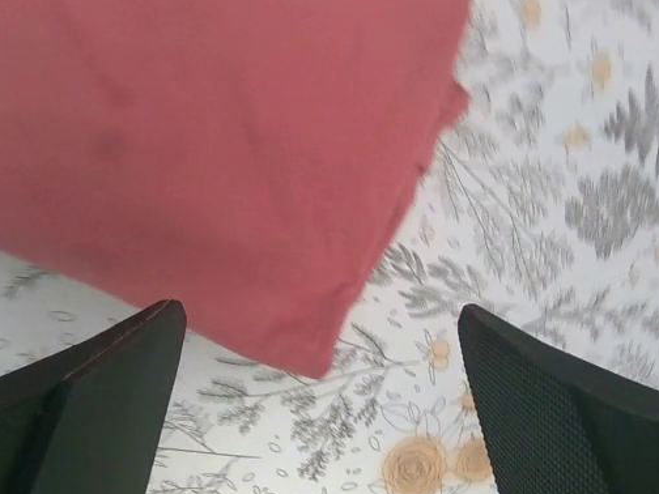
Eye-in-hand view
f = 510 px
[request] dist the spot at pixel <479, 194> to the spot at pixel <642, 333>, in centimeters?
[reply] Roughly 15.0cm.
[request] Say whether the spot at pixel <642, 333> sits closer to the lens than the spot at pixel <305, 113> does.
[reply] No.
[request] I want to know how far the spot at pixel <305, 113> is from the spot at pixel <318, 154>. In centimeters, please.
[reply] Roughly 2.1cm.
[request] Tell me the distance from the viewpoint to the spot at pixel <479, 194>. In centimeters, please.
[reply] Roughly 29.3cm.
